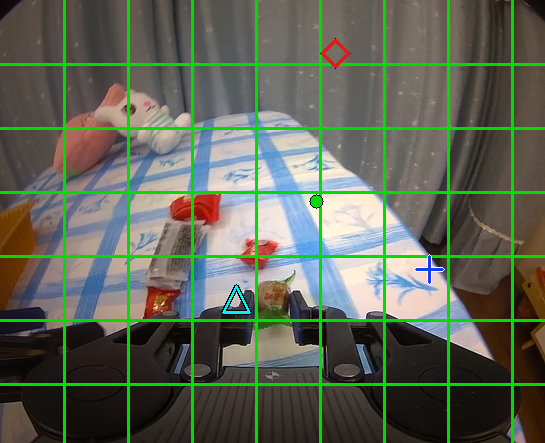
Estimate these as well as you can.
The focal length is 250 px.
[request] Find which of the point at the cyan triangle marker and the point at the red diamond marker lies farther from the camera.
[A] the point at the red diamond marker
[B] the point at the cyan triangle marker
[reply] A
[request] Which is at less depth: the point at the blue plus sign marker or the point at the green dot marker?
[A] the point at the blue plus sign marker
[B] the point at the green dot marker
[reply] A
